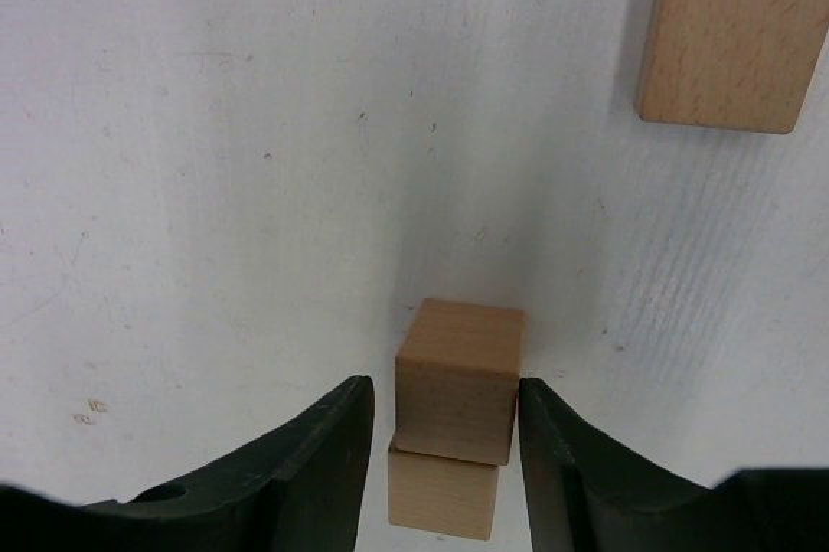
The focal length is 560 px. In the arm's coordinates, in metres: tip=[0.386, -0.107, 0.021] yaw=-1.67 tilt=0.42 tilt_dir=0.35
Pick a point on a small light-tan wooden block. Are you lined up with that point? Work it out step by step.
Small light-tan wooden block: at (736, 41)
Going straight down, the gripper lands at: (439, 418)
Offset right in the picture ≈ 0.057 m
Offset up in the picture ≈ 0.090 m
Picture right, in the arm's axes = (cos(yaw), sin(yaw)) = (cos(-1.67), sin(-1.67)) = (-0.099, -0.995)
Picture up, in the arm's axes = (-sin(yaw), cos(yaw)) = (0.995, -0.099)
Move = offset right × picture right + offset up × picture up = 0.057 × (-0.099, -0.995) + 0.090 × (0.995, -0.099) = (0.084, -0.066) m
Target = tip + move = (0.386, -0.107) + (0.084, -0.066) = (0.470, -0.173) m
Length of the move = √(0.084² + (-0.066)²) = 0.107 m
Lined up (within 0.02 m)? 0.107 ≥ 0.02, so no
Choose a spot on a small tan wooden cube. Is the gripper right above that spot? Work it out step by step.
Small tan wooden cube: at (437, 495)
Going straight down, the gripper lands at: (439, 418)
Offset right in the picture ≈ 0.001 m
Offset up in the picture ≈ -0.019 m
Picture right, in the arm's axes = (cos(yaw), sin(yaw)) = (cos(-1.67), sin(-1.67)) = (-0.099, -0.995)
Picture up, in the arm's axes = (-sin(yaw), cos(yaw)) = (0.995, -0.099)
Move = offset right × picture right + offset up × picture up = 0.001 × (-0.099, -0.995) + (-0.019) × (0.995, -0.099) = (-0.019, 0.001) m
Target = tip + move = (0.386, -0.107) + (-0.019, 0.001) = (0.367, -0.106) m
Length of the move = √((-0.019)² + 0.001²) = 0.019 m
Lined up (within 0.02 m)? 0.019 < 0.02, so yes
